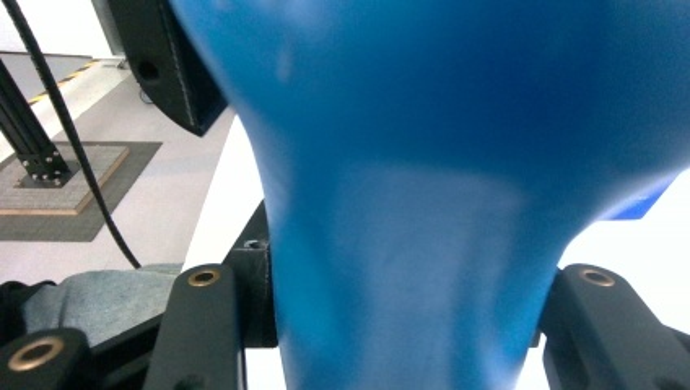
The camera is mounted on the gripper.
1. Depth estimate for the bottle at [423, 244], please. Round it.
approx. 2 inches
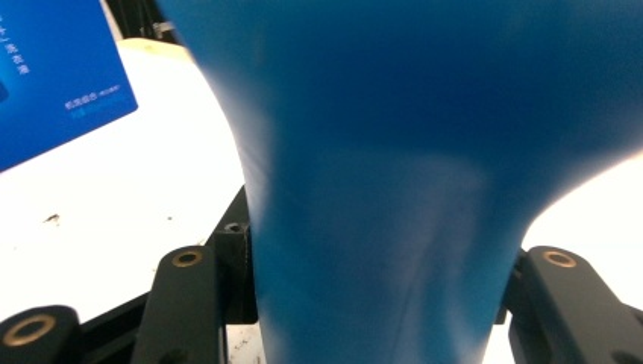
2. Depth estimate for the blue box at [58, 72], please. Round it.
approx. 10 inches
